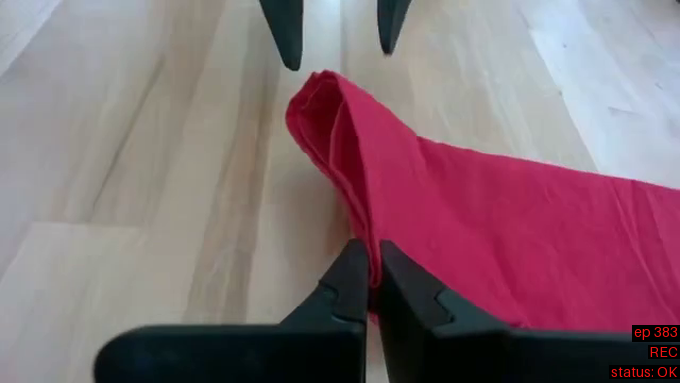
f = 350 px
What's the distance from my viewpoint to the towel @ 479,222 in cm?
18.7

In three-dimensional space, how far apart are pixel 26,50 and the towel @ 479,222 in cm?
26.5

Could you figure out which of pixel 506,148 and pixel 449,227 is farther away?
pixel 506,148

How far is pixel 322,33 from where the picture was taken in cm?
25.4

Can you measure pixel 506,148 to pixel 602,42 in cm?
23.5

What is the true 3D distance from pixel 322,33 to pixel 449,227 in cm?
16.9

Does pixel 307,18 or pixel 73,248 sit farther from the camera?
pixel 307,18

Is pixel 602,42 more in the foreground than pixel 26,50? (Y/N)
N.

